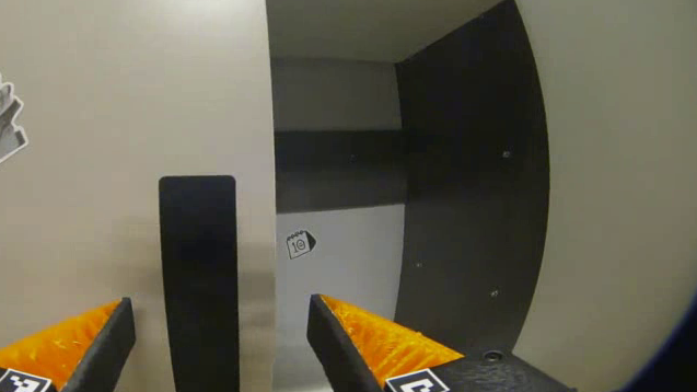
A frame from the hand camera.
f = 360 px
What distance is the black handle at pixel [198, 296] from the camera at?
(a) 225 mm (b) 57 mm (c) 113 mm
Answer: c
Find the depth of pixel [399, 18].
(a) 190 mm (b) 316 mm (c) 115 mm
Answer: b
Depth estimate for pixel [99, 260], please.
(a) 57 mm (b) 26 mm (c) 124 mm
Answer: c
